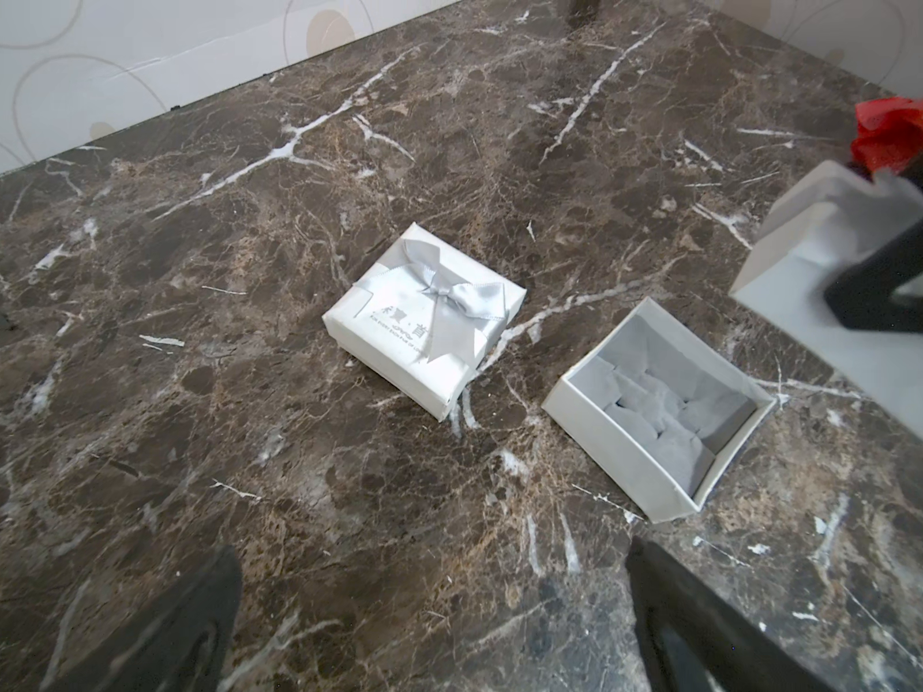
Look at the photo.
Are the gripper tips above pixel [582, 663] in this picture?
yes
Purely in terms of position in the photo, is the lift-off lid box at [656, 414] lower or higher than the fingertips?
higher
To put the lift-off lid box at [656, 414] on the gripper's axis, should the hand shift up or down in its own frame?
down
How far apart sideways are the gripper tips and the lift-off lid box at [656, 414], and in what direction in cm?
10.4 cm to the right
